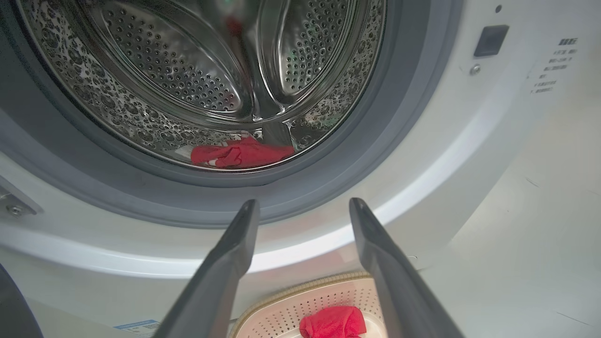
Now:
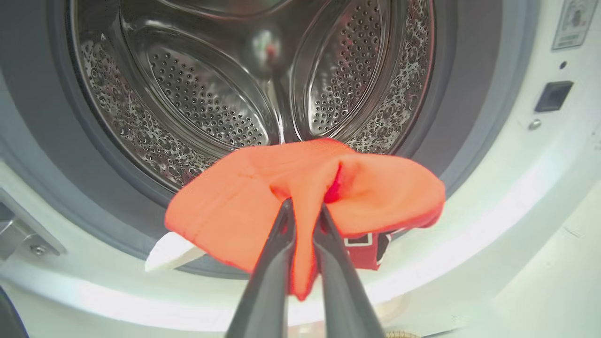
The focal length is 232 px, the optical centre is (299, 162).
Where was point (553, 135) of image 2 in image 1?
[492, 80]
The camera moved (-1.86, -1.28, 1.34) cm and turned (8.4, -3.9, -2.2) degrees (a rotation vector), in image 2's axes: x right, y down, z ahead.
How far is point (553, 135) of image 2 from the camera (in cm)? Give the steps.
In image 1: (492, 80)
Lens distortion: too large to triangulate
Depth by eye ≈ 15.0 cm
